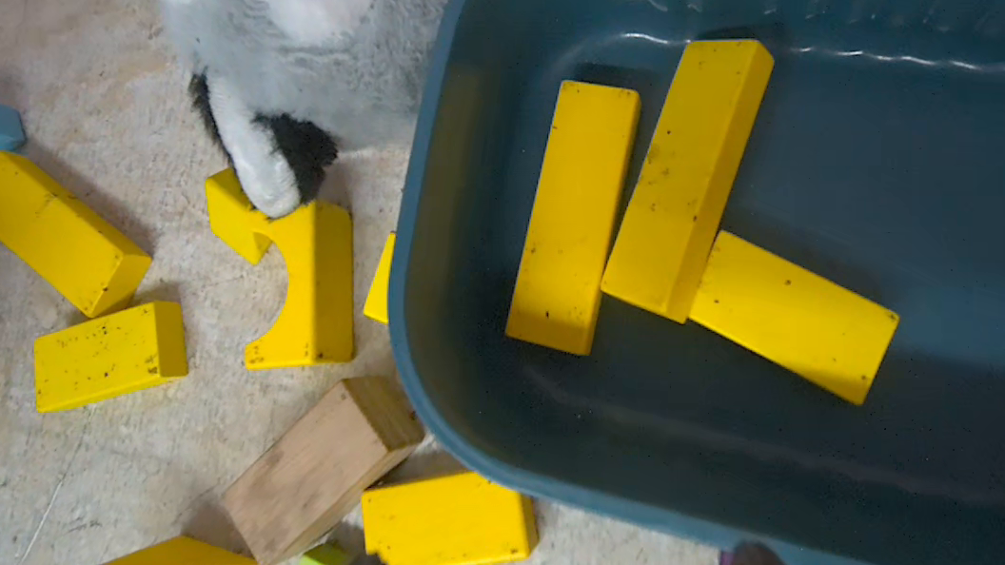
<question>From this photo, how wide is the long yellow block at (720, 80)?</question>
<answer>3cm</answer>
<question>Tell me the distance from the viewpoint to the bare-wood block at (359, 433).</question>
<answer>22cm</answer>
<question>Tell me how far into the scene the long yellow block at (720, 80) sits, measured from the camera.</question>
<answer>22cm</answer>
